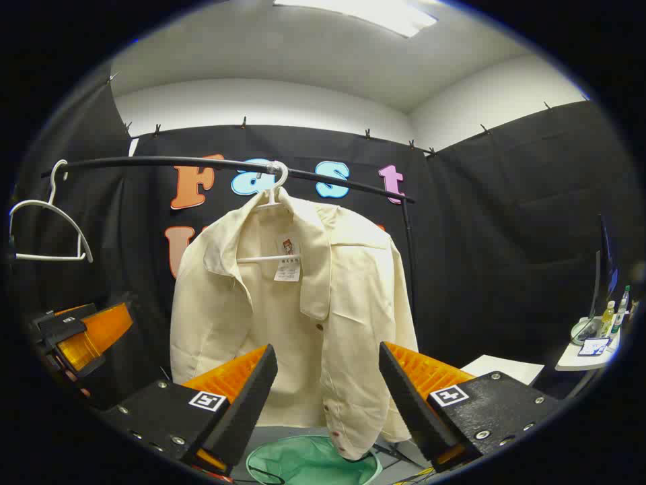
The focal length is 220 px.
(1) Find the distance between the black rail at (213, 163) and the camera. Answer in a sentence.
Solution: Along the camera's viewing axis, the black rail at (213, 163) is 32.1cm out.
(2) From where this photo was taken, how far away is the spot at (300, 184)? Answer in a sentence.
Solution: The spot at (300, 184) is at a depth of 111.2cm.
(3) The spot at (405, 219) further away than the spot at (163, 210)?
Solution: no
(4) Identify whichever of the spot at (482, 199) and the spot at (170, 234) lies farther from the camera. Answer in a sentence.
Solution: Of the spot at (482, 199) and the spot at (170, 234), the more remote from the camera is the spot at (482, 199).
(5) From where this photo was taken, how far away is the spot at (349, 110)? Answer in a sentence.
Solution: In camera coordinates, the spot at (349, 110) has a depth of 203.6cm.
(6) Please tell me the depth of the spot at (344, 110) as seen from the camera. Answer in a sentence.
Solution: The spot at (344, 110) lies at roughly 200.7cm from the camera.
